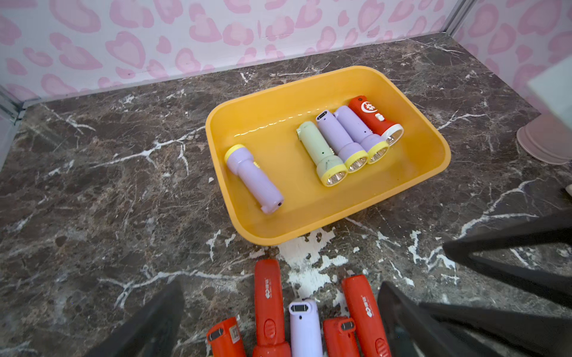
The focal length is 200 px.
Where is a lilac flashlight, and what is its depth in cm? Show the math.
Location: (239, 159)
Endpoints: (230, 148), (277, 208)
Apparent span = √((277 − 230)² + (208 − 148)²) = 76 px
True span ≈ 12.2 cm
Distance from the camera = focal length × true span ÷ apparent span = 200 × 12.2 ÷ 76 = 32.1 cm
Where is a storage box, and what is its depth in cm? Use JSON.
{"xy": [257, 120], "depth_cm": 39.8}
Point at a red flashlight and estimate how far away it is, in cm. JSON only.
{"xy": [364, 311], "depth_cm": 23.9}
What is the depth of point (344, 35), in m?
0.56
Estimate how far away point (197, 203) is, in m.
0.34
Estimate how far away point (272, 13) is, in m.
0.47
